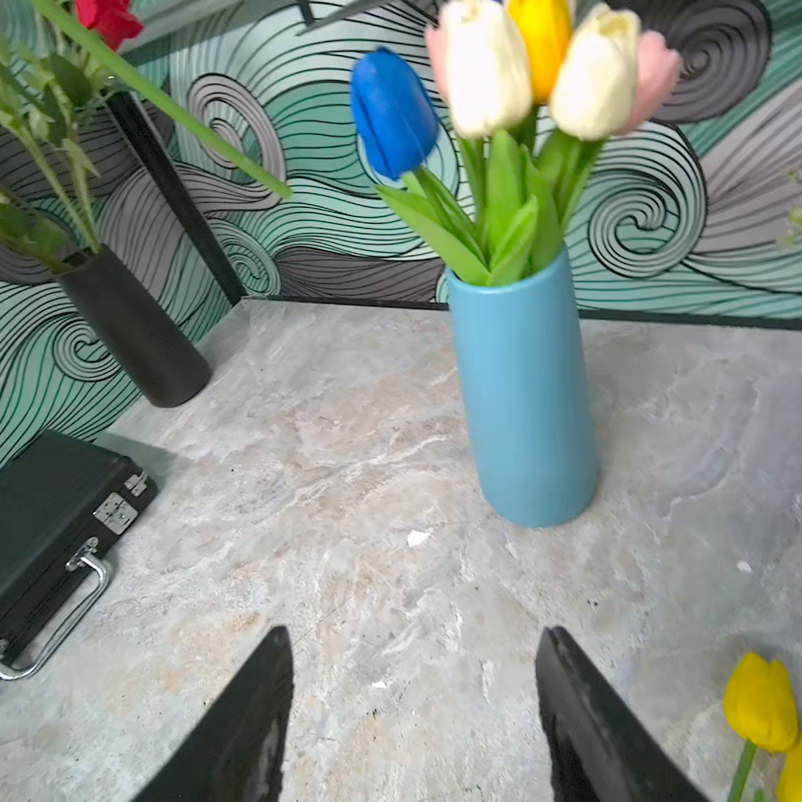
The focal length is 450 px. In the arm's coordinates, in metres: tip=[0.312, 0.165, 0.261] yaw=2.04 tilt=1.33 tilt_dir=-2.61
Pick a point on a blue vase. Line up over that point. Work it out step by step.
Blue vase: pixel (522, 389)
Where the gripper would land: below the picture
Gap right in the picture: about 0.048 m
Gap up in the picture: about 0.189 m
Picture right, in the arm's axes = (cos(yaw), sin(yaw)) = (cos(2.04), sin(2.04)) = (-0.452, 0.892)
Picture up, in the arm's axes = (-sin(yaw), cos(yaw)) = (-0.892, -0.452)
Move = gap right * picture right + gap up * picture up = 0.048 * (-0.452, 0.892) + 0.189 * (-0.892, -0.452) = (-0.190, -0.043) m
New position = tip + move = (0.312, 0.165) + (-0.190, -0.043) = (0.122, 0.122) m
Distance to move = sqrt((-0.190)^2 + (-0.043)^2) = 0.195 m
Lined up to begin with (within 0.02 m)? 0.195 >= 0.02, so no
